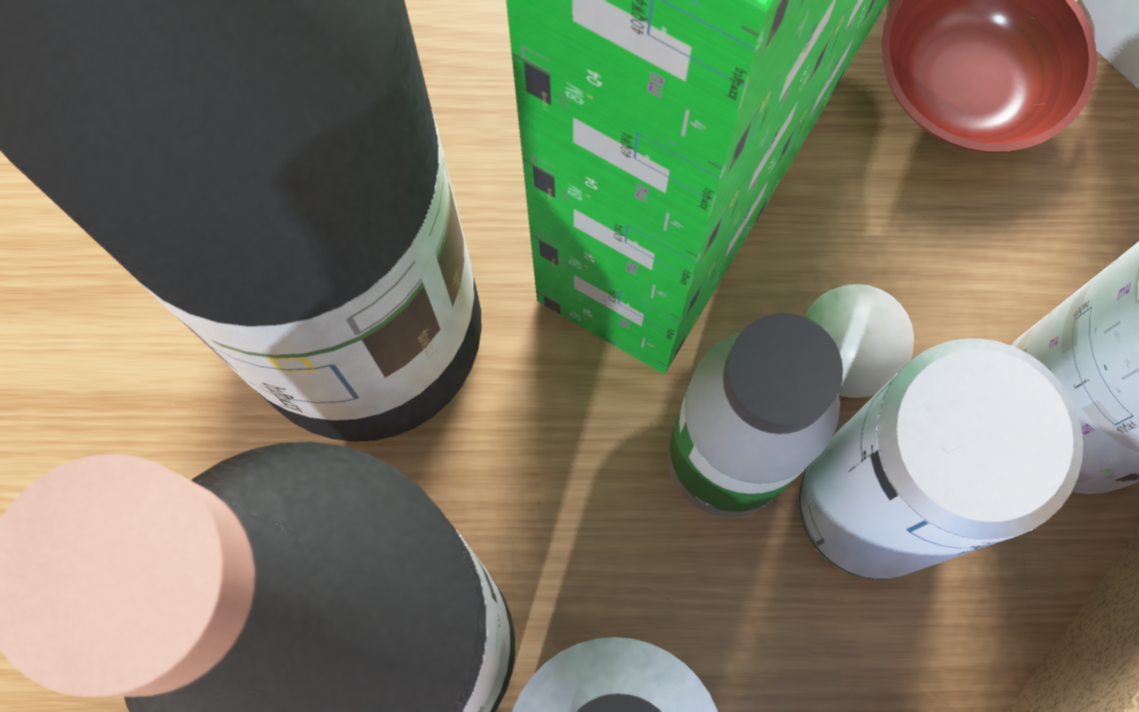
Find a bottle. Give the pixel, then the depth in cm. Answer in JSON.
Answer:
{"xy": [755, 415], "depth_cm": 34.0}

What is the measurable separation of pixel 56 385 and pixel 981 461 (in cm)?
32.6

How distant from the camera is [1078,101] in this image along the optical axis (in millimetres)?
477

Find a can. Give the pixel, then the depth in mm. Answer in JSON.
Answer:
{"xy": [943, 462], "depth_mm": 335}

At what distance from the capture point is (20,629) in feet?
0.532

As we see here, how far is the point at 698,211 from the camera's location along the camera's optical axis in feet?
1.046

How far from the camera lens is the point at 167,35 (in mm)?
220

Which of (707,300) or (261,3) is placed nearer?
(261,3)

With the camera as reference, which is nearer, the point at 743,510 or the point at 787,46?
the point at 787,46

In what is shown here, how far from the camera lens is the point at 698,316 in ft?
1.574

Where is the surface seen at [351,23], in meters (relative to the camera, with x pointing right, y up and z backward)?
(-0.041, 0.062, -0.245)

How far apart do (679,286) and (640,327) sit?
0.063 meters

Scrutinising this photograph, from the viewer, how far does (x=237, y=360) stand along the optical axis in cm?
36.8

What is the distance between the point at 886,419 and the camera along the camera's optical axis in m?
0.340

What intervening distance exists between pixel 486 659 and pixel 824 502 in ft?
0.478

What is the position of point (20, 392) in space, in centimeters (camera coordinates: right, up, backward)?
(-20.0, -1.3, -47.9)

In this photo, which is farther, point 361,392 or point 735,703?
point 735,703

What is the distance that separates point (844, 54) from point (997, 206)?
0.091m

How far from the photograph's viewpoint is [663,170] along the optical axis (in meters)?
0.308
